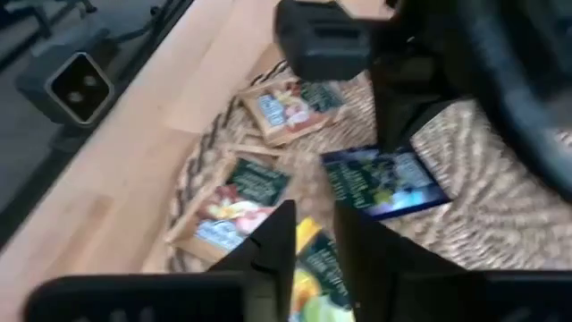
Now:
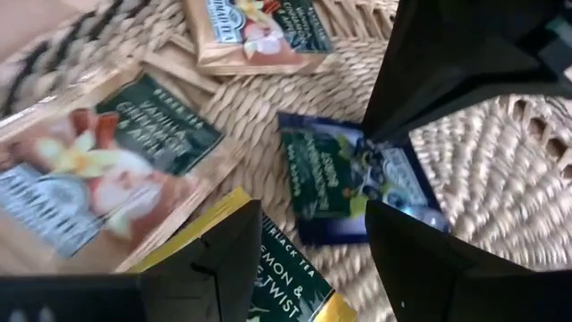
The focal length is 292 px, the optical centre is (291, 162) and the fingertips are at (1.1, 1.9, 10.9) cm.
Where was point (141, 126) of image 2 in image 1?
[248, 186]
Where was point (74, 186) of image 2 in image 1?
[229, 223]
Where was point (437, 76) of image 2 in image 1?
[398, 111]
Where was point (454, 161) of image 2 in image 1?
[451, 149]
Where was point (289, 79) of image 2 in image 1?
[319, 132]
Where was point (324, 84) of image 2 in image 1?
[343, 127]
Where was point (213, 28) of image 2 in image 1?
[267, 118]
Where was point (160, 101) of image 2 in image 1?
[252, 170]
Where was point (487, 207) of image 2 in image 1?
[484, 175]
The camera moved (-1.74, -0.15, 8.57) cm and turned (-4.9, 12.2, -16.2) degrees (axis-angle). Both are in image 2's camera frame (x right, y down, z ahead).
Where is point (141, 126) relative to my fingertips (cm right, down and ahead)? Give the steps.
Match in image 1: (248, 186)
Lens distortion: small
Without the rotation = (248, 186) rotated by (4.9, -12.2, 16.2) degrees = (181, 139)
Shift in x = 181 - 141 = 40 px
Pixels from centre = 181 - 291 = -110 px
Depth = (focal length · move right - pixels from centre · move ahead) / shift = (292 · (-1.74) - (-110) · 8.57) / 40 = (-508.08 - (-942.7)) / 40 = 434.62 / 40 = 10.9 cm
Right of the camera = (x - centre x) · depth / focal length = (141 - 291) · 10.9 / 292 = -5.6 cm
Down from the camera = (y - centre y) · depth / focal length = (126 - 162) · 10.9 / 292 = -1.3 cm
Offset = (right, down, depth) - fingertips = (-5.6, -1.3, 10.9) - (1.1, 1.9, 10.9) = (-6.7, -3.2, 0.0) cm
Would closing now pinch that exact spot? no
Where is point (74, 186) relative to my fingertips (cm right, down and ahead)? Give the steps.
Match in image 1: (229, 223)
Lens distortion: small
Without the rotation = (229, 223) rotated by (4.9, -12.2, 16.2) degrees = (149, 171)
Shift in x = 149 - 74 = 75 px
Pixels from centre = 149 - 291 = -142 px
Depth = (focal length · move right - pixels from centre · move ahead) / shift = (292 · (-1.74) - (-142) · 8.57) / 75 = (-508.08 - (-1216.94)) / 75 = 708.86 / 75 = 9.5 cm
Right of the camera = (x - centre x) · depth / focal length = (74 - 291) · 9.5 / 292 = -7.1 cm
Down from the camera = (y - centre y) · depth / focal length = (186 - 162) · 9.5 / 292 = 0.8 cm
Offset = (right, down, depth) - fingertips = (-7.1, 0.8, 9.5) - (1.1, 1.9, 10.9) = (-8.2, -1.1, -1.4) cm
Would closing now pinch that exact spot? no
